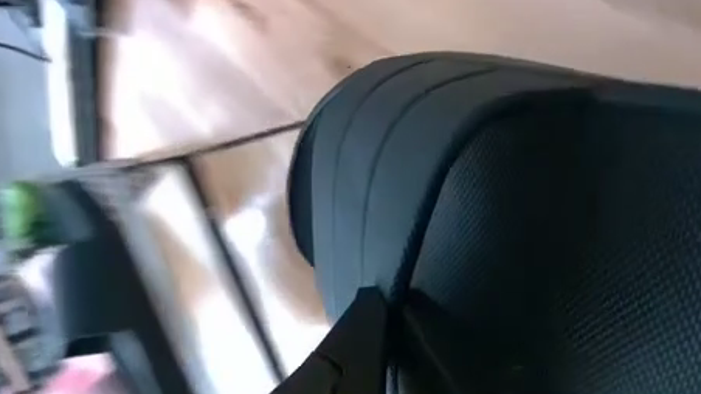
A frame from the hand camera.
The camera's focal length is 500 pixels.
The actual distance between the spot at (290, 124) and the spot at (335, 366) is close to 37.9 cm.
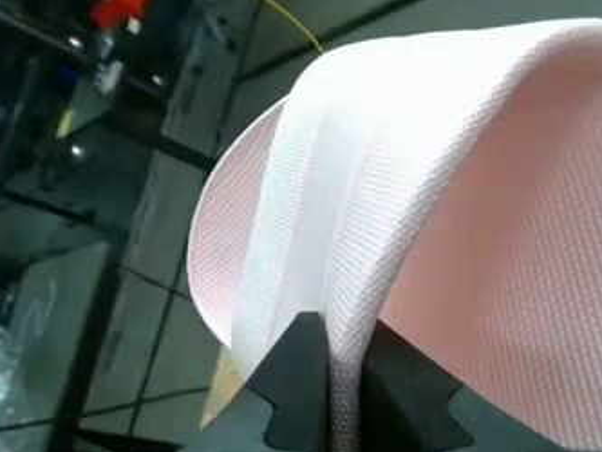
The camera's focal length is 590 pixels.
The actual distance between the spot at (507, 241) and the spot at (563, 0) is close to 190.0 cm.
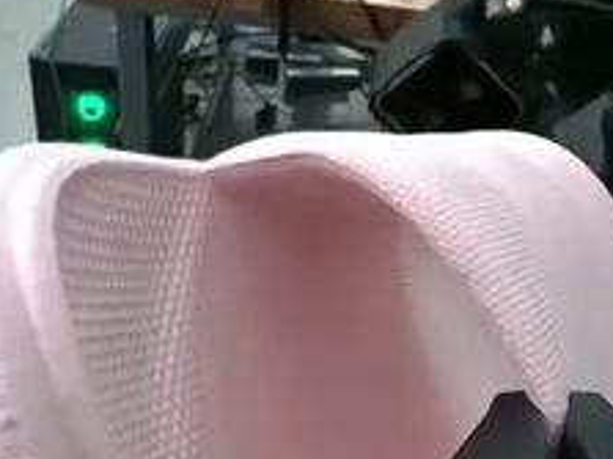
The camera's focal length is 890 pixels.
The actual distance between the spot at (279, 284) and the spot at (42, 449) is close to 4.6 cm.
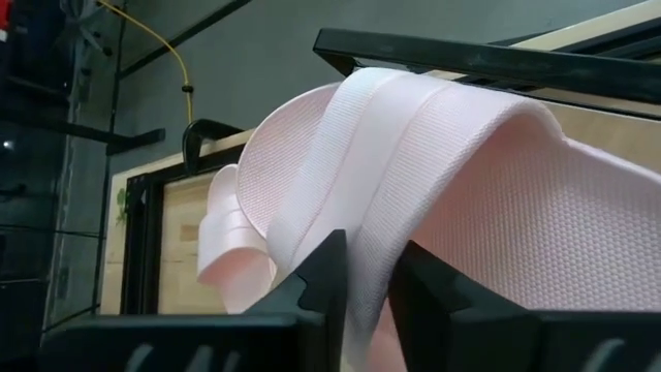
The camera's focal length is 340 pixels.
The actual distance between the spot at (246, 90) and the spot at (545, 219) is close to 198.1 cm.
